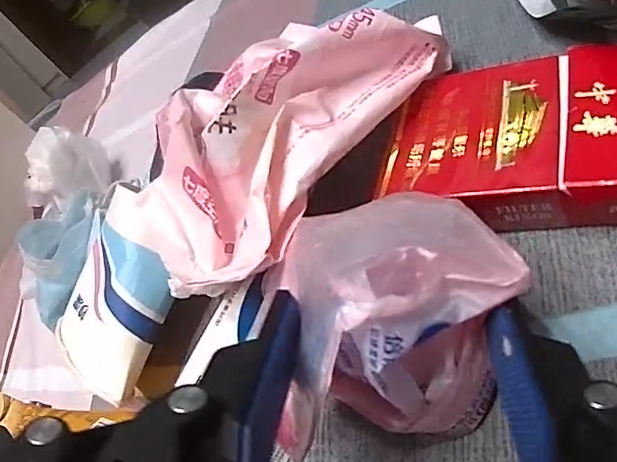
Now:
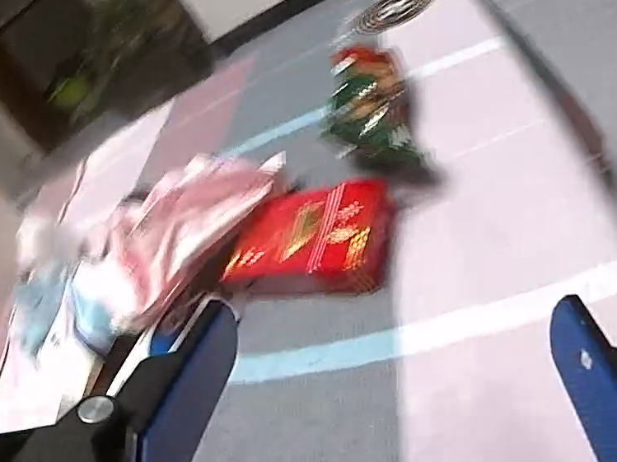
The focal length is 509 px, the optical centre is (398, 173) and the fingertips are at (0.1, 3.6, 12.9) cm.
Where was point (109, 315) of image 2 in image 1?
[168, 269]
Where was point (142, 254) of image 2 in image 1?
[224, 167]
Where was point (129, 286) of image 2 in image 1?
[204, 221]
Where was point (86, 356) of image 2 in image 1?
[131, 336]
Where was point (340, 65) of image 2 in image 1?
out of view
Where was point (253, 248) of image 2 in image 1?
[432, 148]
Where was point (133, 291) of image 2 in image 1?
[212, 228]
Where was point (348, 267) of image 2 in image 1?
out of view
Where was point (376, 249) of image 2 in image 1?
out of view
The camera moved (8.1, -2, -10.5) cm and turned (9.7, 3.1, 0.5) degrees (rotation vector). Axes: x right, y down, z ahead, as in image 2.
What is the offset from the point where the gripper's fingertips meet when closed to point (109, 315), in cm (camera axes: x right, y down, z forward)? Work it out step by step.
In image 1: (168, 269)
Lens distortion: too large to triangulate
Depth by eye ≈ 27.9 cm
Right of the camera ≈ -18.5 cm
Down from the camera ≈ 9.1 cm
Offset = (right, down, depth) − fingertips = (-18.5, 9.1, 27.9) − (0.1, 3.6, 12.9) = (-18.6, 5.5, 15.0) cm
Would the fingertips close on that exact spot? no
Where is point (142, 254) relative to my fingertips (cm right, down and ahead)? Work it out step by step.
In image 1: (224, 167)
Lens distortion: too large to triangulate
Depth by eye ≈ 26.1 cm
Right of the camera ≈ -14.6 cm
Down from the camera ≈ 4.6 cm
Offset = (right, down, depth) − fingertips = (-14.6, 4.6, 26.1) − (0.1, 3.6, 12.9) = (-14.7, 1.0, 13.2) cm
Would the fingertips close on that exact spot? no
